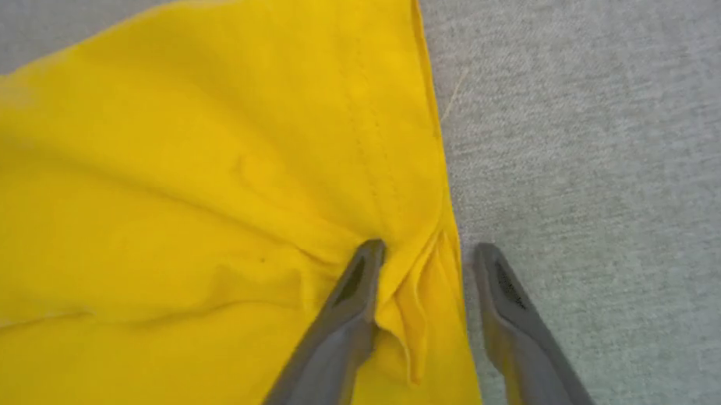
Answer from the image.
Tell which is farther away: point (122, 182) or the stitched hem located at (384, 132). Tell me briefly.
=> Point (122, 182), by depth.
how far away is point (192, 176) from the camera in this shot
Tell me briefly.
=> Somewhere near 0.115 m.
Point (207, 332) is how far from the camera? Tell me briefly.
=> Estimated at 0.117 m.
What distance is point (383, 19) from the camera at? Tell me briefly.
=> Maybe 0.102 m.
Quick one: point (338, 41) or point (36, 253), which is farther out from the camera? Tell me briefly.
=> That would be point (36, 253).
